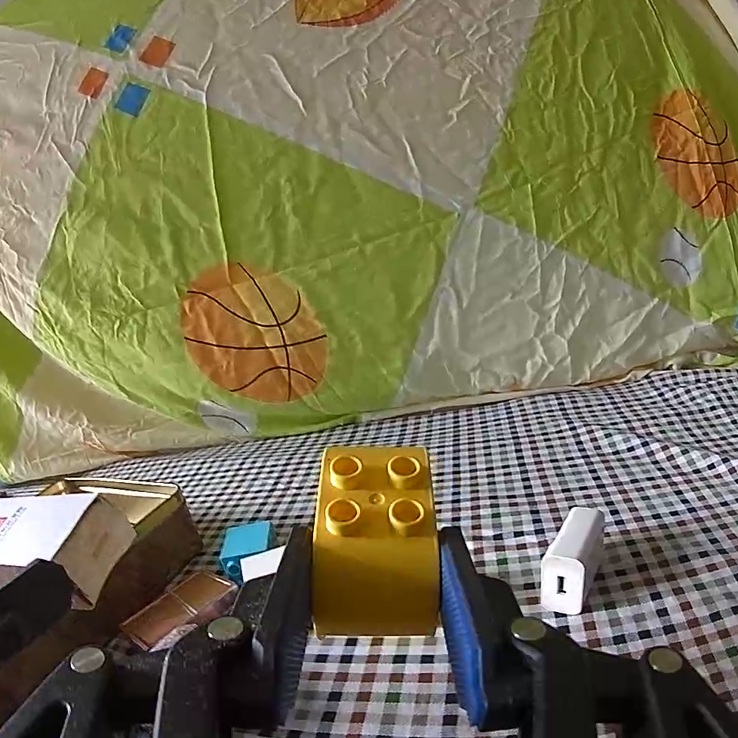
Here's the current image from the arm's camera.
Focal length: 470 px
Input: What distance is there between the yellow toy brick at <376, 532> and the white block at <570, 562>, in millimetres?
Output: 133
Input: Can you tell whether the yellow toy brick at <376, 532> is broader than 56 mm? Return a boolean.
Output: False
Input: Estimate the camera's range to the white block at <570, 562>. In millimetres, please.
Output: 199
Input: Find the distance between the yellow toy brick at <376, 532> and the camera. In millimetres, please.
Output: 113
